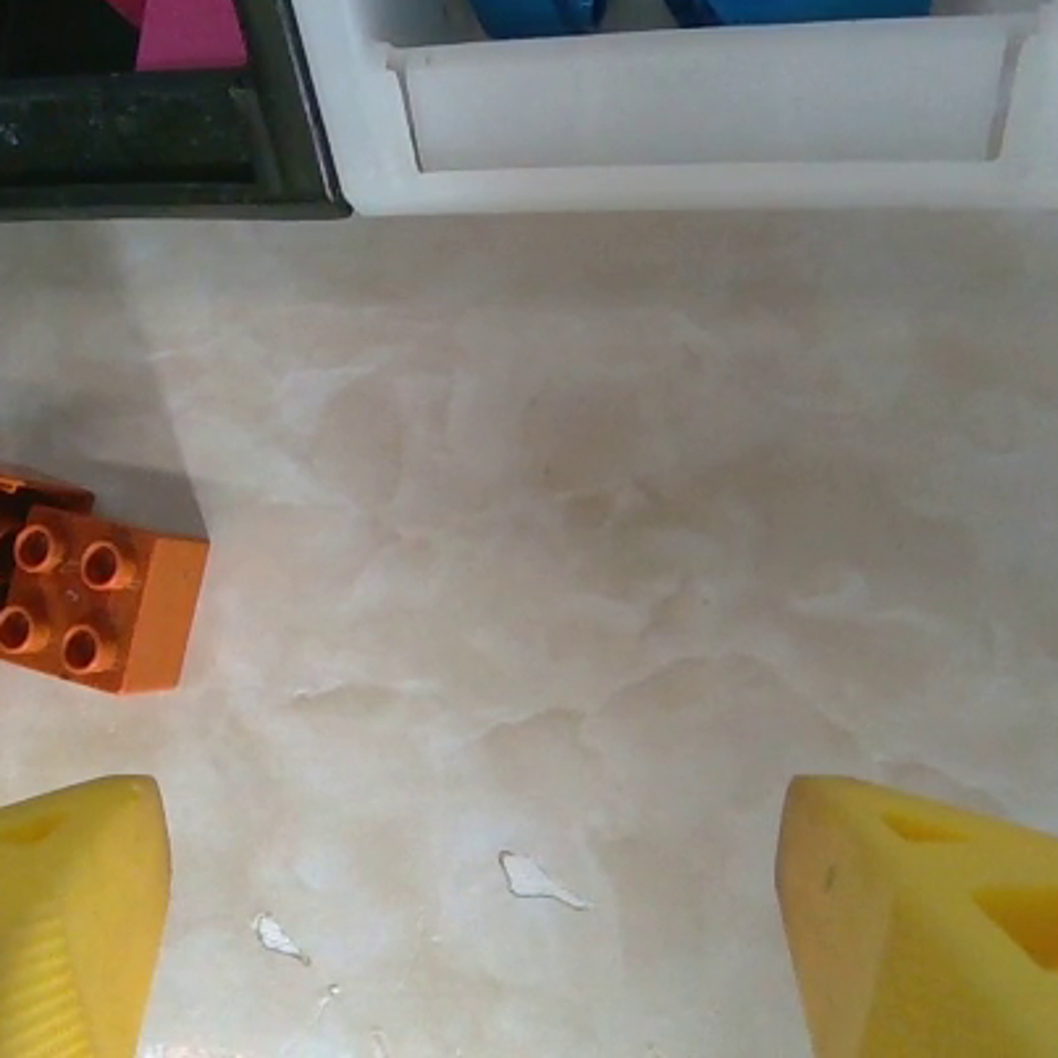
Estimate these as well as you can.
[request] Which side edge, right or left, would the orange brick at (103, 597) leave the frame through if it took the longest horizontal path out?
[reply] right
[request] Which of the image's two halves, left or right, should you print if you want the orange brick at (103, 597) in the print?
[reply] left
